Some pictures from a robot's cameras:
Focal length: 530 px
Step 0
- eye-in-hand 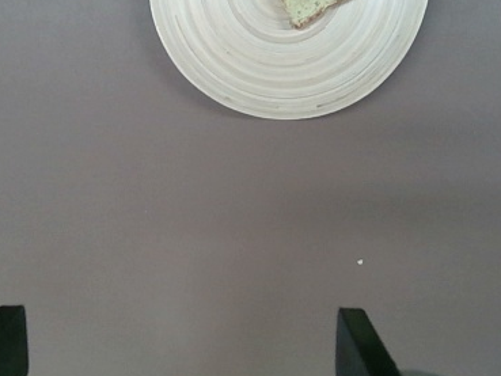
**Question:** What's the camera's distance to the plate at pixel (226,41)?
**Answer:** 59.6 centimeters

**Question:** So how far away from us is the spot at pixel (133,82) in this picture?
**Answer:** 61.3 centimeters

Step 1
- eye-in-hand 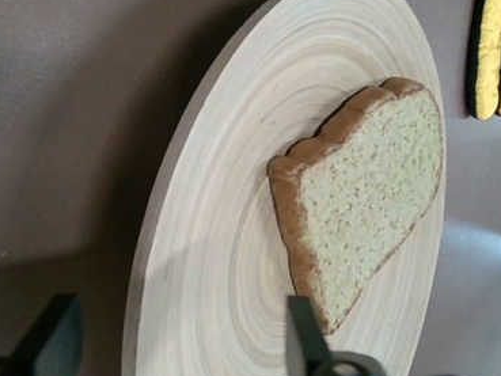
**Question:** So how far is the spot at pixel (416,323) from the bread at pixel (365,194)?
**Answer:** 17.0 centimeters

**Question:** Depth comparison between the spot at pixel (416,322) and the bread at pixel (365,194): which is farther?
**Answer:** the spot at pixel (416,322)

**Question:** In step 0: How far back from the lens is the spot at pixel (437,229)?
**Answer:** 66.5 centimeters

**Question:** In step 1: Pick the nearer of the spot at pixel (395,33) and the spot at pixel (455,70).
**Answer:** the spot at pixel (395,33)

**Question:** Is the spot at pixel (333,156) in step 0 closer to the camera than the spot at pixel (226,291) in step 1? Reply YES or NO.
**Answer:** NO

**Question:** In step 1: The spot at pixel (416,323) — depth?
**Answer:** 43.8 centimeters

